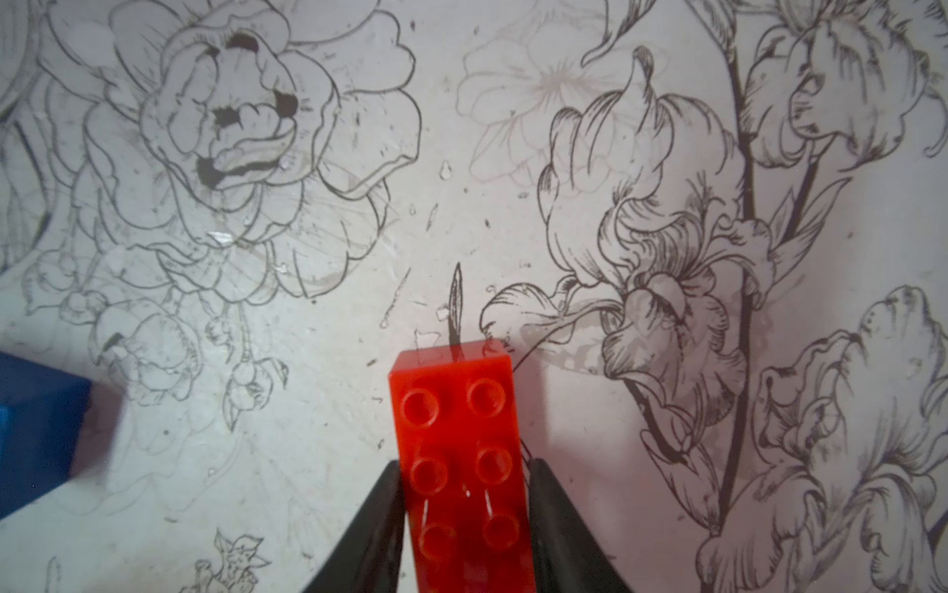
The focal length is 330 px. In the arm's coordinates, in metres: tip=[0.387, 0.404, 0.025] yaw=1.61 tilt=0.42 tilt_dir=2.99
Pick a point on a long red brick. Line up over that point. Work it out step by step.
Long red brick: at (456, 436)
Where the gripper would land: (468, 480)
Error right in the image ~ -0.003 m
Error up in the image ~ 0.017 m
Image right, in the arm's axes = (cos(yaw), sin(yaw)) = (cos(1.61), sin(1.61)) = (-0.039, 0.999)
Image up, in the arm's axes = (-sin(yaw), cos(yaw)) = (-0.999, -0.039)
Move = error right * image right + error up * image up = -0.003 * (-0.039, 0.999) + 0.017 * (-0.999, -0.039) = (-0.017, -0.004) m
Target = tip + move = (0.387, 0.404) + (-0.017, -0.004) = (0.370, 0.400) m
Distance to move = sqrt((-0.017)**2 + (-0.004)**2) = 0.017 m
Lined up to begin with (within 0.02 m)? 0.017 < 0.02, so yes
